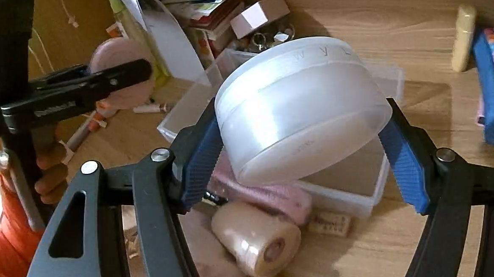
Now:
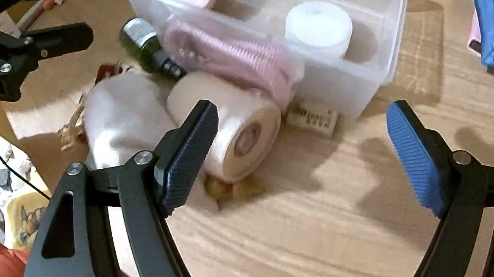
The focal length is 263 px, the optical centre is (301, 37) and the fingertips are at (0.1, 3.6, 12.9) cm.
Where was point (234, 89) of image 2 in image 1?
[259, 215]
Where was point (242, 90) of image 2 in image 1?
[265, 216]
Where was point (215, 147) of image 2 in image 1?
[247, 257]
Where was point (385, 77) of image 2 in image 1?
[374, 201]
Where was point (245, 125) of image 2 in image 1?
[269, 243]
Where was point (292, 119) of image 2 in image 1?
[313, 227]
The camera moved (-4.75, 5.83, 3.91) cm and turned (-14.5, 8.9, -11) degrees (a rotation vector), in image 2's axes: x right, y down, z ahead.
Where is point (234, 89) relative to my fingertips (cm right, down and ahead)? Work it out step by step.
Match in image 1: (259, 215)
Lens distortion: too large to triangulate
Depth ≈ 17.1 cm
Right of the camera ≈ -4.6 cm
Down from the camera ≈ 3.5 cm
Offset = (right, down, depth) − fingertips = (-4.6, 3.5, 17.1) − (0.1, 3.6, 12.9) = (-4.7, -0.1, 4.2) cm
Is that point where the fingertips would close? no
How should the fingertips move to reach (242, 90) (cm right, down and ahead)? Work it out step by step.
Match in image 1: (265, 216)
Lens distortion: too large to triangulate
Depth ≈ 17.1 cm
Right of the camera ≈ -4.0 cm
Down from the camera ≈ 3.6 cm
Offset = (right, down, depth) − fingertips = (-4.0, 3.6, 17.1) − (0.1, 3.6, 12.9) = (-4.1, 0.0, 4.2) cm
Is that point where the fingertips would close? no
